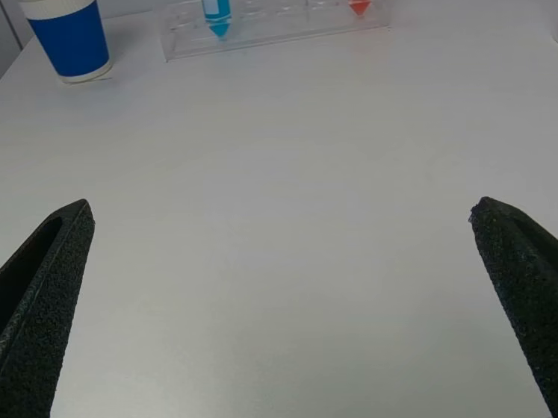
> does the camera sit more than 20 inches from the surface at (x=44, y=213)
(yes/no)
No
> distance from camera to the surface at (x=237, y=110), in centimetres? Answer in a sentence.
The camera is separated from the surface at (x=237, y=110) by 42.3 centimetres.
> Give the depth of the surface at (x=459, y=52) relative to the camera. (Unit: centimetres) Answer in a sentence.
The range from the camera to the surface at (x=459, y=52) is 46.4 centimetres.
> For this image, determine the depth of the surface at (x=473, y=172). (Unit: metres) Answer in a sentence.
Relative to the camera, the surface at (x=473, y=172) sits at a depth of 0.329 metres.
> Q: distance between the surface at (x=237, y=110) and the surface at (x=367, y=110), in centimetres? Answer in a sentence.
The real-world distance between the surface at (x=237, y=110) and the surface at (x=367, y=110) is approximately 11.0 centimetres.
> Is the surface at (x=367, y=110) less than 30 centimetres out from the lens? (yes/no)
No
